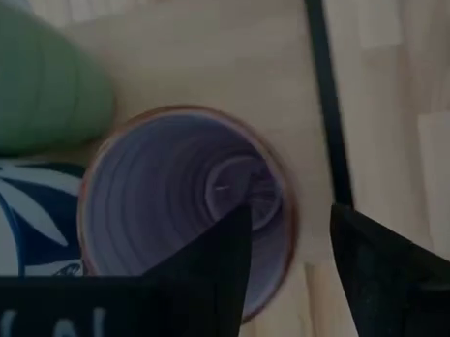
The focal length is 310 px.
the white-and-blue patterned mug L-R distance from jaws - Left by 12 cm
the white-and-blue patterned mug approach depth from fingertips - 2 cm
